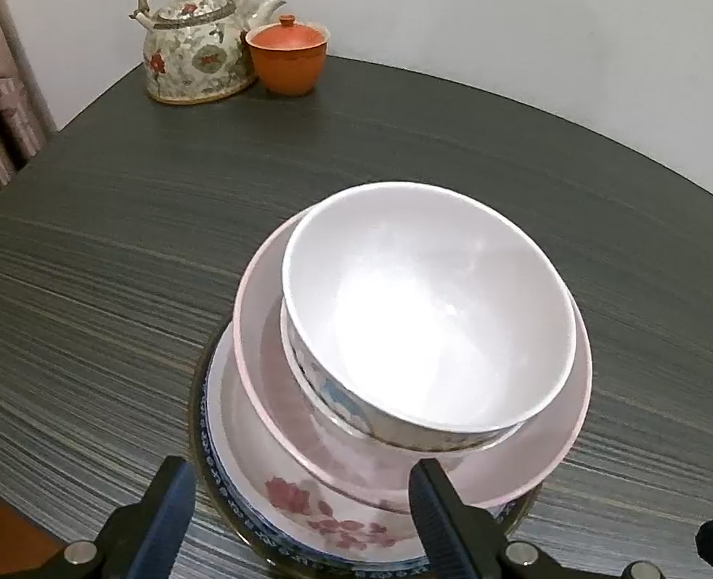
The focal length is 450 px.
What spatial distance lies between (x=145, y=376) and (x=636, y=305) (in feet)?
1.165

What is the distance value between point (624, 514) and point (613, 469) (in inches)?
1.15

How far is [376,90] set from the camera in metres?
0.473

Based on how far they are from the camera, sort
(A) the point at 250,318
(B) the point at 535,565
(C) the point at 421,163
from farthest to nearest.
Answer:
(C) the point at 421,163, (A) the point at 250,318, (B) the point at 535,565

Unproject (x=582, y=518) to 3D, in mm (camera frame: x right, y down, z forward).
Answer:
(131, 121, 204)

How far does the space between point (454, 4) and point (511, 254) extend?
1.351 ft

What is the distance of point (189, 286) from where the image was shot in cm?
28.1

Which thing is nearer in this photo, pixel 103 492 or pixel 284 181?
pixel 103 492

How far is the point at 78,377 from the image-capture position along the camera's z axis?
0.231m

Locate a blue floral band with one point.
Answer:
(352,403)

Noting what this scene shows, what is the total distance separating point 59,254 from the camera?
0.292m

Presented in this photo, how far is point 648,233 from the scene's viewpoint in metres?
0.368

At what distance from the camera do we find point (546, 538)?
7.77 inches

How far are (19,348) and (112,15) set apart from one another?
0.581 m

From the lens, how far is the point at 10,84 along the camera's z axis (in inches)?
24.01

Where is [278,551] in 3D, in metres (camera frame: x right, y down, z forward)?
(-0.031, 0.111, 0.166)

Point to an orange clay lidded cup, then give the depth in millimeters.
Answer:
(287, 55), 399 millimeters

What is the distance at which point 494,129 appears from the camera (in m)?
0.441

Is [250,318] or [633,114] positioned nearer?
[250,318]
